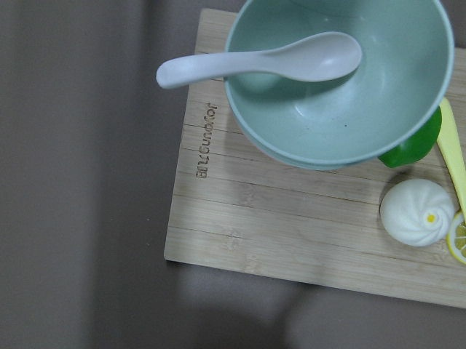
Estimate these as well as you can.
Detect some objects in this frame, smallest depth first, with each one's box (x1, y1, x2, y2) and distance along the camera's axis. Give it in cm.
light green bowl: [225, 0, 454, 169], 23.6 cm
white spoon: [156, 31, 362, 89], 25.6 cm
green pepper: [379, 108, 442, 168], 27.5 cm
yellow plastic utensil: [437, 98, 466, 217], 31.1 cm
wooden cutting board: [165, 9, 466, 308], 32.7 cm

